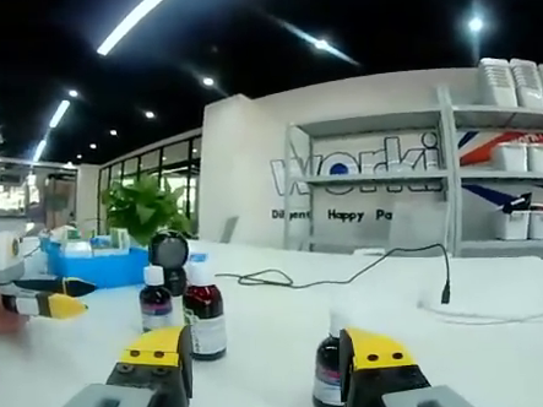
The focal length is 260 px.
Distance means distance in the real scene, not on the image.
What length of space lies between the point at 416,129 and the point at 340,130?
0.811 m

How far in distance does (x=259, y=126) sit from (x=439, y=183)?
7.620 ft

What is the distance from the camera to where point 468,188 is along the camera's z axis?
1942 mm

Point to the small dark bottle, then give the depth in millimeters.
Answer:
(327,370), 173 millimeters

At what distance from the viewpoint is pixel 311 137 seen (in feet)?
9.560

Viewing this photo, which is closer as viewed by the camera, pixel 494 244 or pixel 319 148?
pixel 494 244

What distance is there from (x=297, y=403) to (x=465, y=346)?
0.234 meters

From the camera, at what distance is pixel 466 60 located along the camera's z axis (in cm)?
196.1

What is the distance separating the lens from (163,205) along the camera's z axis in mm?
862

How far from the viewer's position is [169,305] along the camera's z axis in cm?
31.6

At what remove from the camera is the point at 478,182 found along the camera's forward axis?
1.873 m

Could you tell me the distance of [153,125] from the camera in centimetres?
469.1

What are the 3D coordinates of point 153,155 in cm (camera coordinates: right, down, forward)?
(-268.1, -110.9, 543.3)

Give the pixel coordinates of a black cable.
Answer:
(363,272)

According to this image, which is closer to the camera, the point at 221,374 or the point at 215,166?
the point at 221,374

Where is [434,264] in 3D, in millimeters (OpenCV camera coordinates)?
(558, 206, 747)

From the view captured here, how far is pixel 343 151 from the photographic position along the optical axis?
2.729m

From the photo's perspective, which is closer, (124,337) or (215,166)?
(124,337)

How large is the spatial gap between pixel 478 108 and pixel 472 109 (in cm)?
6.1
